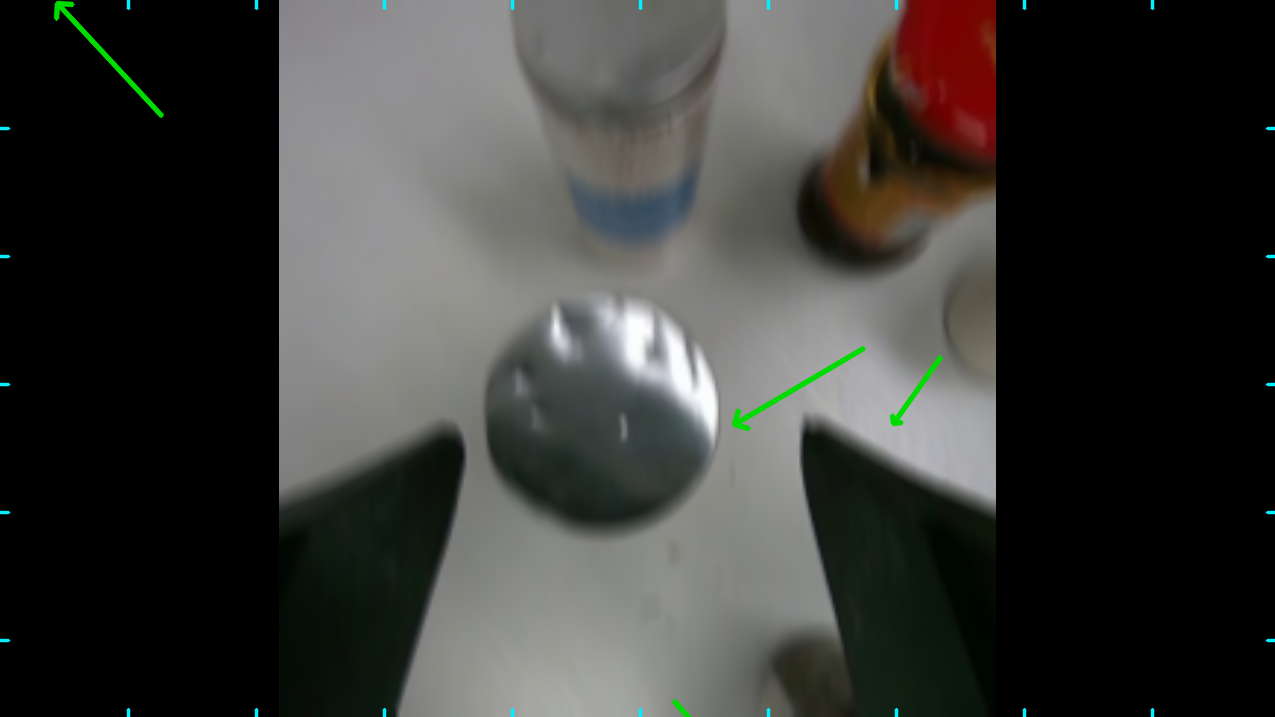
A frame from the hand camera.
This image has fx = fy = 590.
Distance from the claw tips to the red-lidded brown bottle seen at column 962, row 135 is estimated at 12.8 centimeters.
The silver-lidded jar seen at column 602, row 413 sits 1.5 centimeters from the gripper's fingertips.
